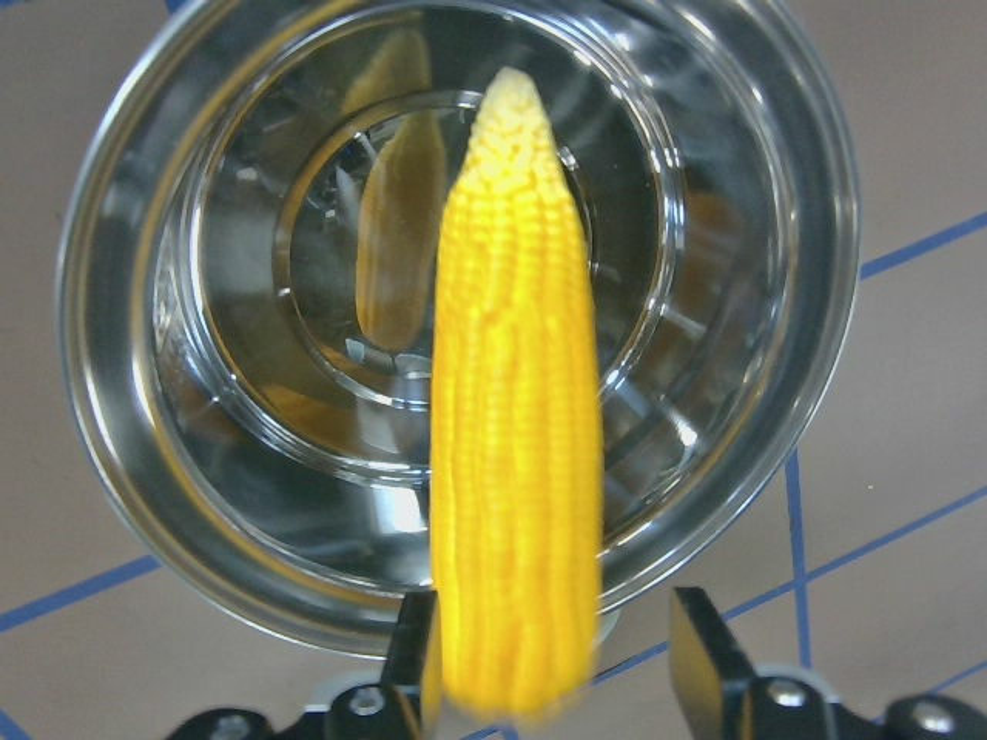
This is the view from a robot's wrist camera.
The Euclidean distance from the gripper fingertips to the corn at 515,407 is 7.2cm.
